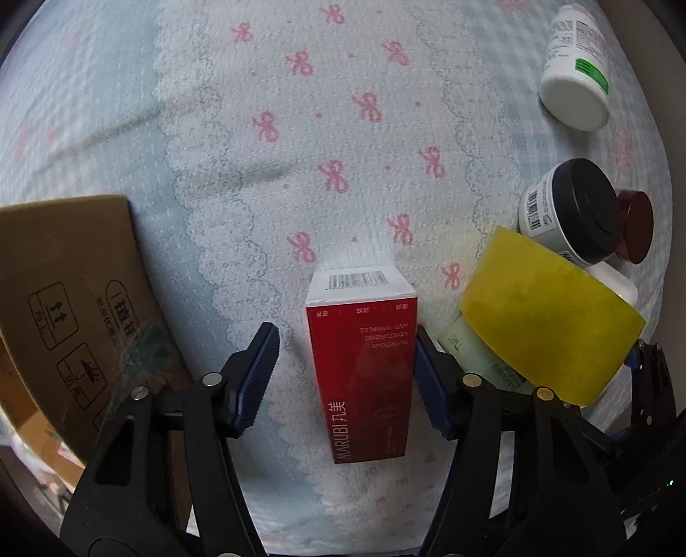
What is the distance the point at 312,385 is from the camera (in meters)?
0.144

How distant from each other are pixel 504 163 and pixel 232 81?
148mm

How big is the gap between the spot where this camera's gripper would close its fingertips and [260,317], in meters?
0.044

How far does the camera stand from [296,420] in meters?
0.149

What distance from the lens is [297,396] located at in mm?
145

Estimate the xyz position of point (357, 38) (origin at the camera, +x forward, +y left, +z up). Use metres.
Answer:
(0.097, -0.007, 0.113)

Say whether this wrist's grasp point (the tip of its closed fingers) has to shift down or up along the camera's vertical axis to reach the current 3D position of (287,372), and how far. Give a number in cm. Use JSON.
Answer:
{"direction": "down", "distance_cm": 2.8}

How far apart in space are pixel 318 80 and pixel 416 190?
0.071 m

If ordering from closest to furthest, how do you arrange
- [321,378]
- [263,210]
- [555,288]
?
[555,288] → [321,378] → [263,210]

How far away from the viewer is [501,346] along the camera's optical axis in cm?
7.9

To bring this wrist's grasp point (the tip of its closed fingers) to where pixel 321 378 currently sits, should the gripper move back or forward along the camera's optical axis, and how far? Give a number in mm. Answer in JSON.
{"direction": "back", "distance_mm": 36}

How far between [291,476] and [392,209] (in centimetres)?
21.5

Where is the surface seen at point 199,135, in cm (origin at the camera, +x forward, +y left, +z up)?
(10.6, 7.1, 6.3)

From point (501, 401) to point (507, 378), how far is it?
2.6 centimetres

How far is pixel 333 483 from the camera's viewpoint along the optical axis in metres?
0.165

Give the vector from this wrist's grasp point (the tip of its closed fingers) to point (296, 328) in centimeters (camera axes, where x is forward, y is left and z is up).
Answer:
(0.4, 2.4, 0.1)

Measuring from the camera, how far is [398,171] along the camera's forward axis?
0.117m

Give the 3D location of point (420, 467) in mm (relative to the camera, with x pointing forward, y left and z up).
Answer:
(165, -64, -171)

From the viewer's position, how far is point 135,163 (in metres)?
0.105

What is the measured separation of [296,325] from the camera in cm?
13.4

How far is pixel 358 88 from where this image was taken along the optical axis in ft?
0.345

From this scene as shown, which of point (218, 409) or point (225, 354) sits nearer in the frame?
point (218, 409)

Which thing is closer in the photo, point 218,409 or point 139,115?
point 218,409

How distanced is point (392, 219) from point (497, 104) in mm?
92

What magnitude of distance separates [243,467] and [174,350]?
0.395 ft

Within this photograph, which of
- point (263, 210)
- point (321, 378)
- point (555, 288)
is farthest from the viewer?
point (263, 210)
